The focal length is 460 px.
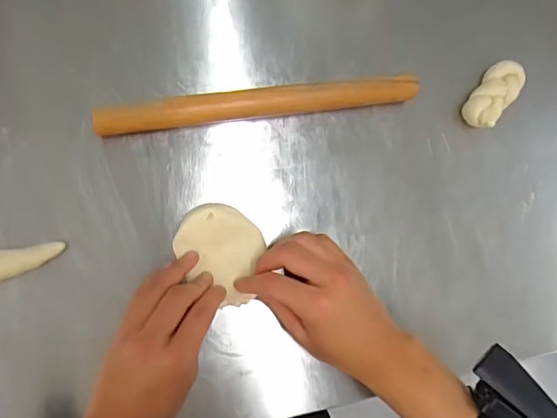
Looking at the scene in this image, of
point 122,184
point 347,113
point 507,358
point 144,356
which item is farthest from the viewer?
point 347,113

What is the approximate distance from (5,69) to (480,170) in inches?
18.06

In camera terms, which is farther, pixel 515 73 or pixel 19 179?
pixel 515 73

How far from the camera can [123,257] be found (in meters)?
0.406

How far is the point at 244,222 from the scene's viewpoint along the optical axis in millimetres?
427

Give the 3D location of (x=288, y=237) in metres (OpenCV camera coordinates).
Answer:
(0.008, 0.024, 0.398)

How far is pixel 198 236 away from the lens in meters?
0.414

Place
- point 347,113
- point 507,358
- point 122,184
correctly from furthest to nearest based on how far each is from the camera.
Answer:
point 347,113 → point 122,184 → point 507,358

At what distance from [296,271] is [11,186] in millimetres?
259

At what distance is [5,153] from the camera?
1.294 feet

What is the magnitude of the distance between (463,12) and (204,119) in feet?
0.963

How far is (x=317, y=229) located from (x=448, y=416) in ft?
0.613

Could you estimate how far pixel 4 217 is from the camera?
0.392 meters

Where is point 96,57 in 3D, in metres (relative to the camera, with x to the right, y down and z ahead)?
(-0.166, -0.138, 0.413)

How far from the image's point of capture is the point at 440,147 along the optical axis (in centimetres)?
47.5

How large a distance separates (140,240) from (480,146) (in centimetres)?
34.3

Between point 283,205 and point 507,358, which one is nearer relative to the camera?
point 507,358

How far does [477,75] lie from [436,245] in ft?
0.580

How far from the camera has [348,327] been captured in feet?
1.227

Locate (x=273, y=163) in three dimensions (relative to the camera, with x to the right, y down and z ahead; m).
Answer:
(-0.005, -0.043, 0.442)

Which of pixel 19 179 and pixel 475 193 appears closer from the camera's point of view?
pixel 19 179

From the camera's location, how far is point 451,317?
0.474 metres

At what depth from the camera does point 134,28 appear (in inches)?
16.91
